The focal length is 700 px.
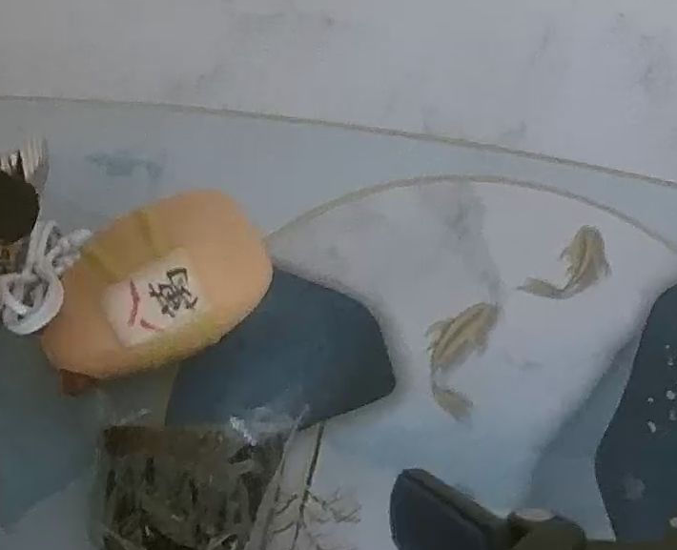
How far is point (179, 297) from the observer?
0.662ft

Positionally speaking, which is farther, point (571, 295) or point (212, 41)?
point (212, 41)

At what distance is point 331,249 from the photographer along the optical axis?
274 millimetres

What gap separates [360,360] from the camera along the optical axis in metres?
0.244

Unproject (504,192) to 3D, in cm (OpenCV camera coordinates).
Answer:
(7.3, -3.6, 30.4)

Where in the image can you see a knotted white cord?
(40,286)

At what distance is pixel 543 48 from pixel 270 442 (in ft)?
0.950

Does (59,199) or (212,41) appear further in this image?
(212,41)

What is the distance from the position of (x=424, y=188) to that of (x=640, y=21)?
24.5 cm

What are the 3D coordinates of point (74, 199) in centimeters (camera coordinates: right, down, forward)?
(-10.8, -3.2, 28.0)

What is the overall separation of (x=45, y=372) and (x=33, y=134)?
0.132 m

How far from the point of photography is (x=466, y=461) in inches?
8.82

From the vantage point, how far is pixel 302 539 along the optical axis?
0.664 ft

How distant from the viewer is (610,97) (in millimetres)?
361

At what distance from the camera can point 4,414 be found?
0.216m

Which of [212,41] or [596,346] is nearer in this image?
[596,346]

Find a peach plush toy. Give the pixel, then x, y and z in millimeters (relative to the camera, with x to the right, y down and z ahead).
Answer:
[159,295], at (-51, 6, 200)

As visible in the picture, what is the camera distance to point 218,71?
342 millimetres

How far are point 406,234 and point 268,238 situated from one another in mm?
55
